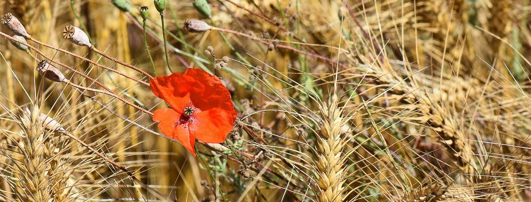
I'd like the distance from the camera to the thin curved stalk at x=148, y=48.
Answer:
48.8 cm.
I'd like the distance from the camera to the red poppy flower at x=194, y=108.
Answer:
46.4 cm.
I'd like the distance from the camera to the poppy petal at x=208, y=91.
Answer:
45.3 cm.
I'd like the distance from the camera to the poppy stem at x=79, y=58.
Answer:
44.2 cm.
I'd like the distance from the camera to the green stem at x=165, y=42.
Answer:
44.4 cm.
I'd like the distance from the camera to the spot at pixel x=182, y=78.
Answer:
44.7 cm.
